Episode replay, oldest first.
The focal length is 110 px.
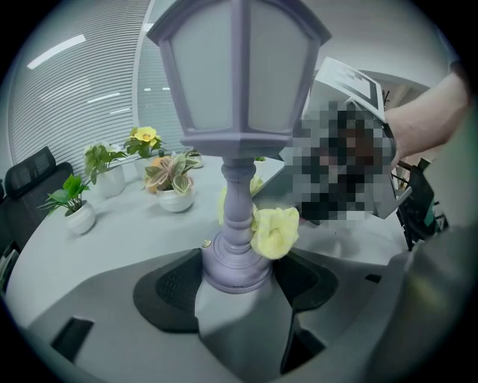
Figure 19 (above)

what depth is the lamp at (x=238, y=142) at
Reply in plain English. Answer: Approximately 1.5 in.
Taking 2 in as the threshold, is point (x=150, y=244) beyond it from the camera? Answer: yes
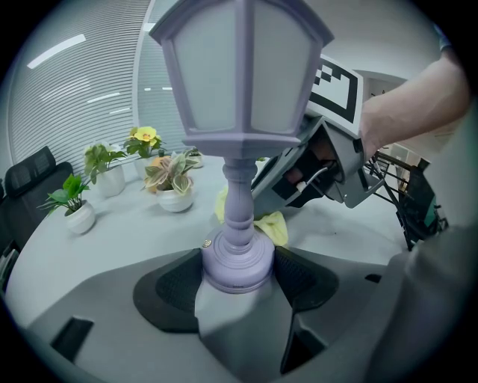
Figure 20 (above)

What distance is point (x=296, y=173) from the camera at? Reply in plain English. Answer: 3.7 in.
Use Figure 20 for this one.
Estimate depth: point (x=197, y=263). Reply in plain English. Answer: It's 3.0 in away.
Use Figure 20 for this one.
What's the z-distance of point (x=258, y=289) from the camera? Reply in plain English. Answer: It's 3.0 in away.
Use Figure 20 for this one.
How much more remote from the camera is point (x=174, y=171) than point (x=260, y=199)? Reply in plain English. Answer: Depth difference is 1.5 in.
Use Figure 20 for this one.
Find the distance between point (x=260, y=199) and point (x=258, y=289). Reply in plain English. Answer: It's about 3.2 in.
